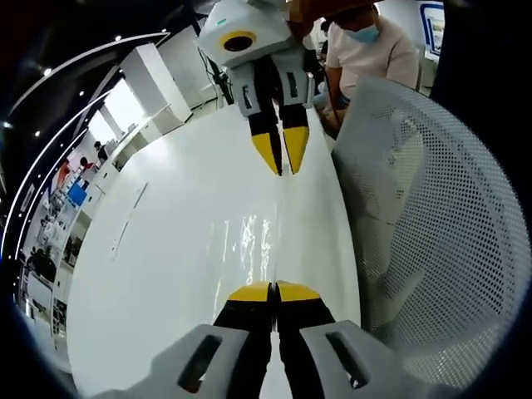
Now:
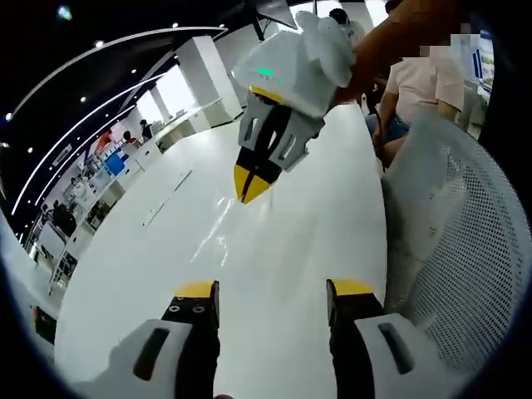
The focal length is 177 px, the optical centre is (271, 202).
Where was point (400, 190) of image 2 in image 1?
[353, 162]
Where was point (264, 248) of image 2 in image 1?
[227, 245]
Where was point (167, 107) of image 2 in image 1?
[118, 124]
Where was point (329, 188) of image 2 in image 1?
hidden
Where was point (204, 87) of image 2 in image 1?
[151, 96]
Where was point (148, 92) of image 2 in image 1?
[98, 112]
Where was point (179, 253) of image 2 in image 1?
[151, 269]
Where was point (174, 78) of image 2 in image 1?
[122, 92]
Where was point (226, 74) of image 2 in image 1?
[171, 78]
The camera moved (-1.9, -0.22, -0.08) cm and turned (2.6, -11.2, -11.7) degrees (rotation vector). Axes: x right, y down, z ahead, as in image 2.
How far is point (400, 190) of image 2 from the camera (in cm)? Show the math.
In image 1: (353, 162)
Lens distortion: too large to triangulate
Depth ≈ 23.0 cm
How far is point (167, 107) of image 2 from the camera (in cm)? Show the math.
In image 1: (118, 124)
Lens distortion: too large to triangulate
Depth ≈ 503.8 cm
